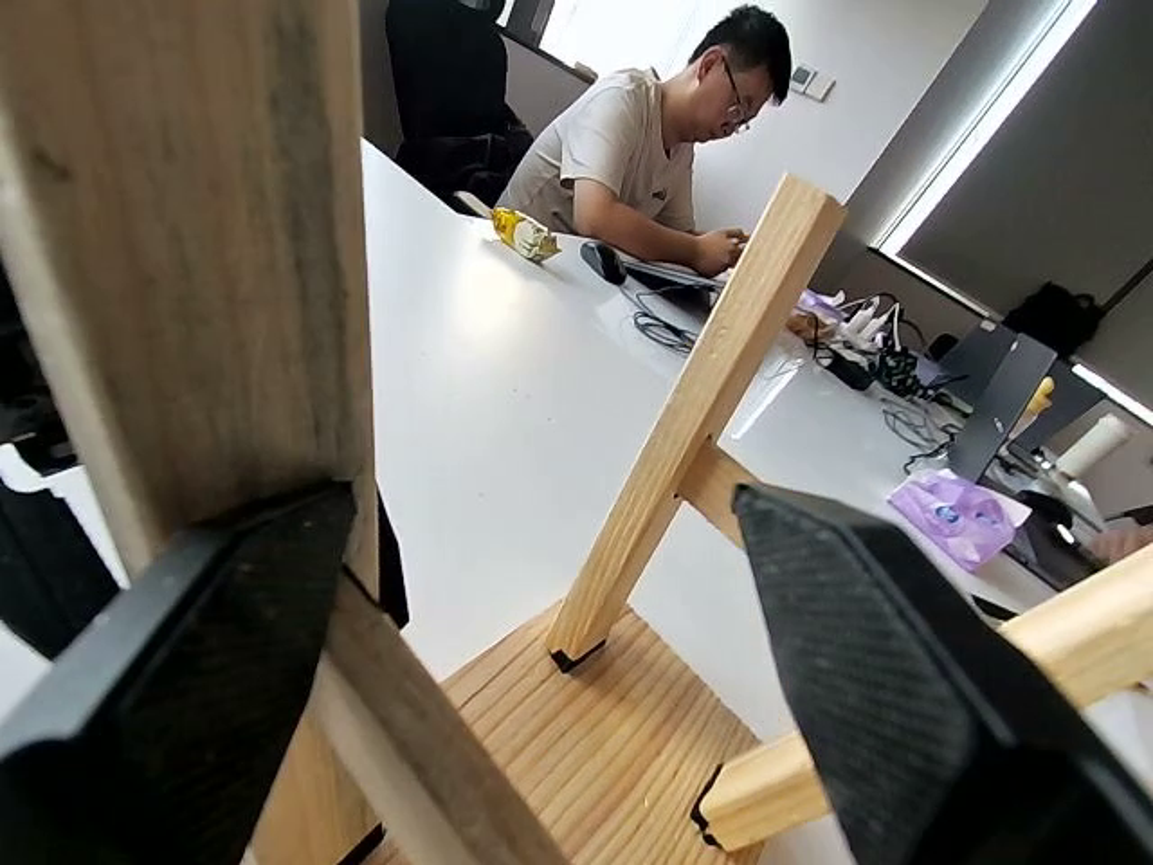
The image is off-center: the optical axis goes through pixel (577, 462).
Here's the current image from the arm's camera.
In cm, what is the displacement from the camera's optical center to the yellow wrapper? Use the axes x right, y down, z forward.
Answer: (-6.3, -32.4, 75.4)
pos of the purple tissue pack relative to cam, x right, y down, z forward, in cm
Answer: (47.1, 6.6, 63.5)
